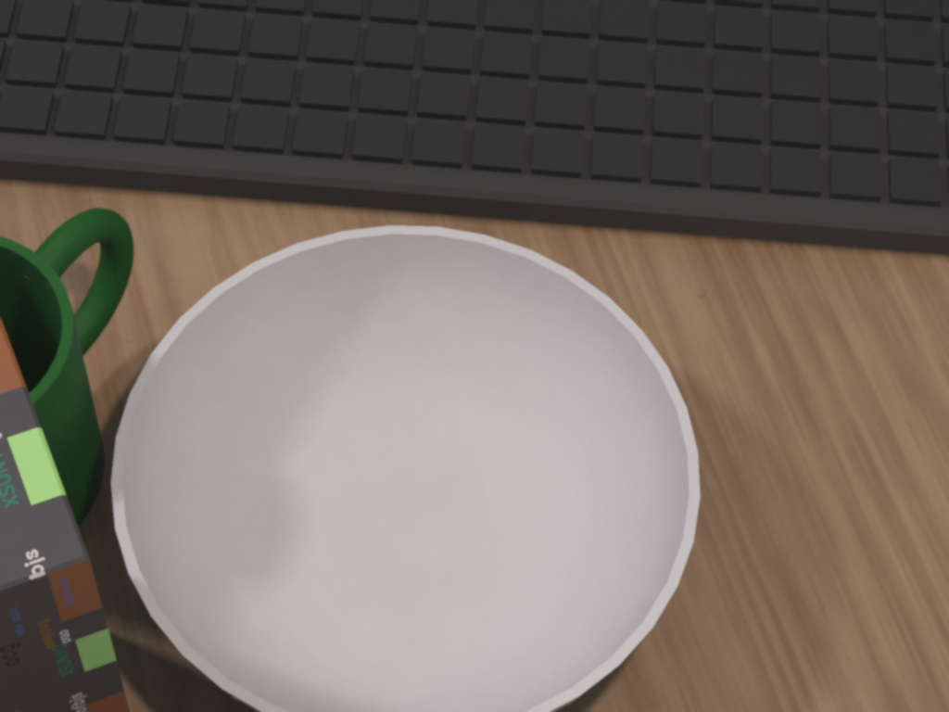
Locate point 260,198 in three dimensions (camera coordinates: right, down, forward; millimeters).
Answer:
(-68, -50, 707)

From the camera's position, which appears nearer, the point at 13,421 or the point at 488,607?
the point at 13,421

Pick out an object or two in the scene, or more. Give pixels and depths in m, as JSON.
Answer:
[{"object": "bowl", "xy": [405, 478], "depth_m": 0.654}]

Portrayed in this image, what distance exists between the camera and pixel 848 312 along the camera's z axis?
27.35 inches

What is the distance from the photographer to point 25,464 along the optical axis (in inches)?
17.81

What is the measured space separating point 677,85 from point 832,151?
54mm

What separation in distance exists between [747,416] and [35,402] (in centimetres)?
22.0

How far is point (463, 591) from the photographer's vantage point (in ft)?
2.086

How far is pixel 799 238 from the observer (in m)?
0.704

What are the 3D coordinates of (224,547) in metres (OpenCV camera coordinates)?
(-0.072, 0.055, 0.634)

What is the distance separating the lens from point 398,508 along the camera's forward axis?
2.130 ft

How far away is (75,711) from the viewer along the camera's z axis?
1.637 feet

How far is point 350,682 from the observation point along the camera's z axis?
0.615 meters

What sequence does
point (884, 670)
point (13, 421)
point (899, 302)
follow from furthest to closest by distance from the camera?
point (899, 302), point (884, 670), point (13, 421)

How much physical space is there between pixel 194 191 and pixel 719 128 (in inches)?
6.69

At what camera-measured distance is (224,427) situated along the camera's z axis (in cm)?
64.7

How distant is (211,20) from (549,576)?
0.223 meters

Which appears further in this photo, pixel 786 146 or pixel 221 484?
pixel 786 146
